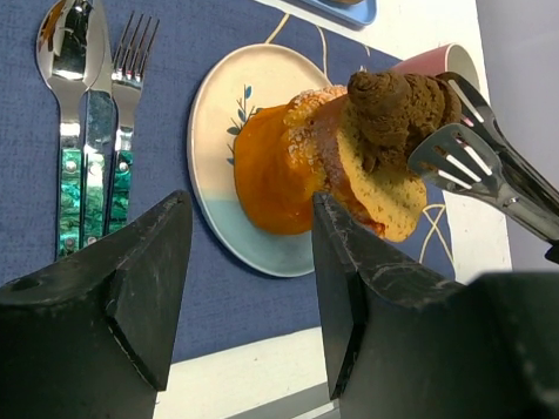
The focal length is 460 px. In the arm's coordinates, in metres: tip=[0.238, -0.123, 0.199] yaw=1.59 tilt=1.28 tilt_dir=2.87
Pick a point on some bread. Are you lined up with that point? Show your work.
Bread: at (398, 197)
Spot straight below the gripper: (49, 235)
Error right in the picture ~ 0.195 m
Error up in the picture ~ 0.032 m
Picture right, in the arm's axes = (cos(yaw), sin(yaw)) = (cos(1.59), sin(1.59)) = (-0.019, 1.000)
Picture up, in the arm's axes = (-sin(yaw), cos(yaw)) = (-1.000, -0.019)
Move = error right * picture right + error up * picture up = 0.195 * (-0.019, 1.000) + 0.032 * (-1.000, -0.019) = (-0.036, 0.194) m
Target = tip + move = (0.238, -0.123) + (-0.036, 0.194) = (0.202, 0.071) m
Distance to move = sqrt((-0.036)**2 + 0.194**2) = 0.197 m
Lined up (within 0.02 m)? 0.197 >= 0.02, so no
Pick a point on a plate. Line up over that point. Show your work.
Plate: at (220, 93)
Spot straight below the gripper: (49, 235)
Error right in the picture ~ 0.117 m
Error up in the picture ~ 0.123 m
Picture right, in the arm's axes = (cos(yaw), sin(yaw)) = (cos(1.59), sin(1.59)) = (-0.019, 1.000)
Picture up, in the arm's axes = (-sin(yaw), cos(yaw)) = (-1.000, -0.019)
Move = error right * picture right + error up * picture up = 0.117 * (-0.019, 1.000) + 0.123 * (-1.000, -0.019) = (-0.125, 0.115) m
Target = tip + move = (0.238, -0.123) + (-0.125, 0.115) = (0.113, -0.008) m
Distance to move = sqrt((-0.125)**2 + 0.115**2) = 0.170 m
Lined up before moving (within 0.02 m)? 0.170 >= 0.02, so no
